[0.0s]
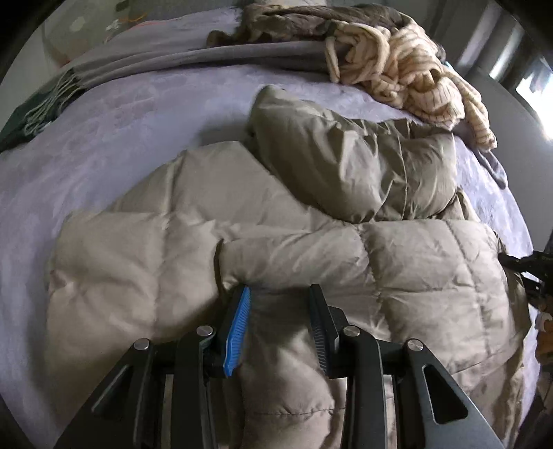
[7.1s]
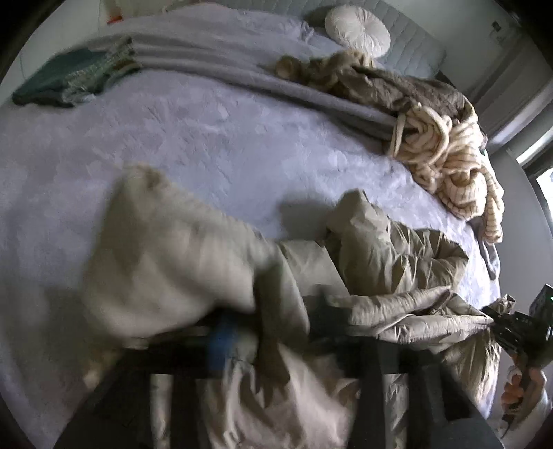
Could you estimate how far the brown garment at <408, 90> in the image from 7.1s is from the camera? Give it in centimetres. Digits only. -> 28.4
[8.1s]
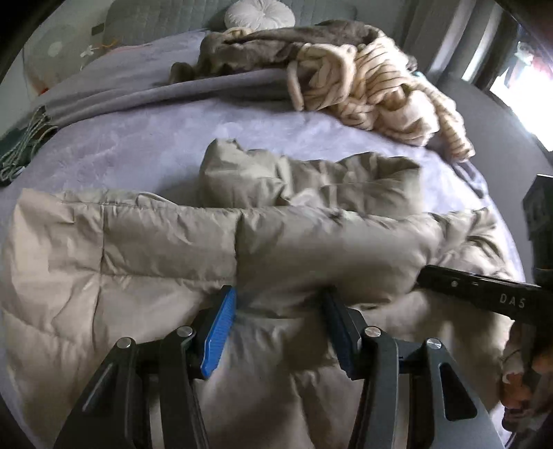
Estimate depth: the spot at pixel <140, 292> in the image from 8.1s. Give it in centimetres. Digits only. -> 10.7
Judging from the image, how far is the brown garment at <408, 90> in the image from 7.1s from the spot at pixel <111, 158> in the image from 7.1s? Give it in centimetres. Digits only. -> 50.0
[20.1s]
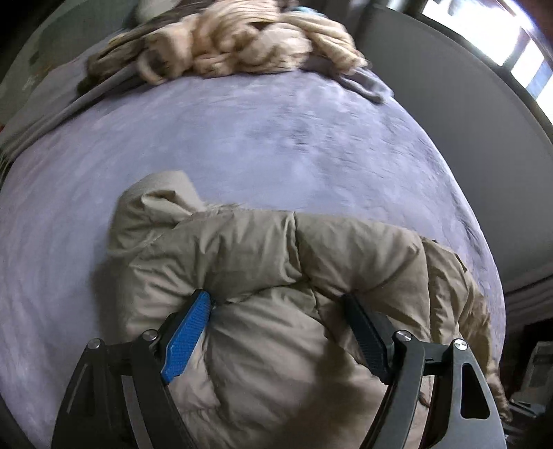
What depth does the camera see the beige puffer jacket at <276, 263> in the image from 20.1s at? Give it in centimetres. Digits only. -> 10.9
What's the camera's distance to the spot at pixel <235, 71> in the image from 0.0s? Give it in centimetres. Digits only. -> 30.4
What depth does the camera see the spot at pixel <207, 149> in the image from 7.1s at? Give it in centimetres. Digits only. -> 24.0
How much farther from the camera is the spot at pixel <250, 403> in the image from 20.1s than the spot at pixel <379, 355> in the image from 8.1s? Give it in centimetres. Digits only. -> 2.3
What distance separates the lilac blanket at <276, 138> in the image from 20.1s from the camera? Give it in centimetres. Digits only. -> 31.7
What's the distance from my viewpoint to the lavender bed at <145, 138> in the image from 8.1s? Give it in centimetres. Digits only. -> 25.0
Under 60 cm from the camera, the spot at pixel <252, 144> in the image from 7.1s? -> Yes.
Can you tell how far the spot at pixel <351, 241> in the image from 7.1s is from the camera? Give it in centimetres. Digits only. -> 19.5
